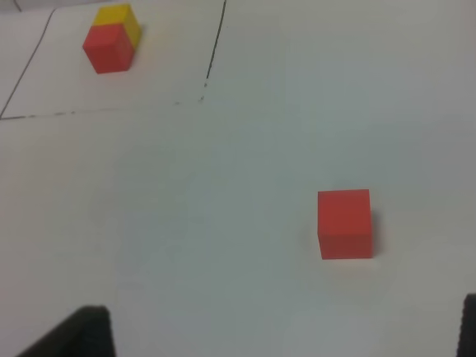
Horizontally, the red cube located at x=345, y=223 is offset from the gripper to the right.
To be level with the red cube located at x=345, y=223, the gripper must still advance 9.3 in.
